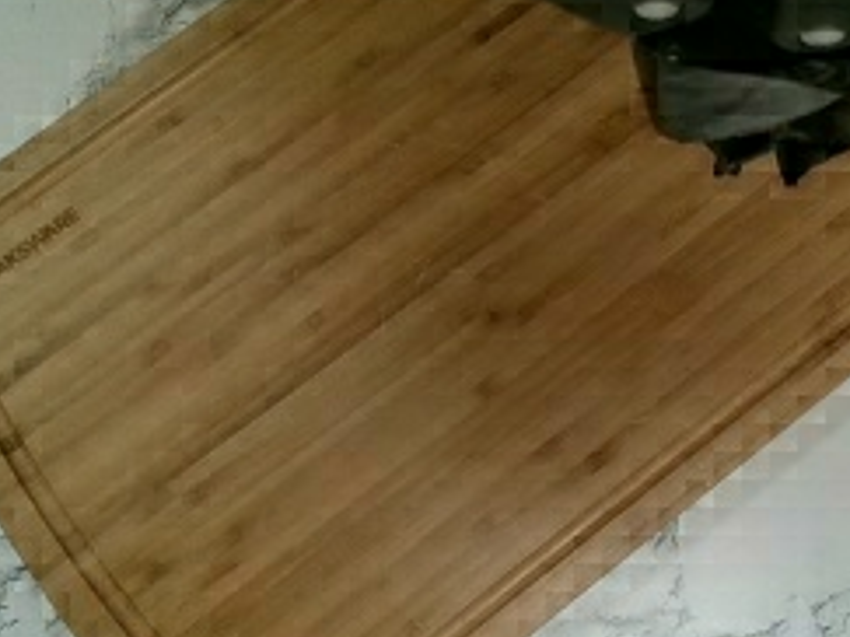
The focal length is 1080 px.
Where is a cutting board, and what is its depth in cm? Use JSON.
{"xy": [428, 351], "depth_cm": 44.1}
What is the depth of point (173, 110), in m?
0.464
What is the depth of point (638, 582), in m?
0.434
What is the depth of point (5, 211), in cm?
45.9
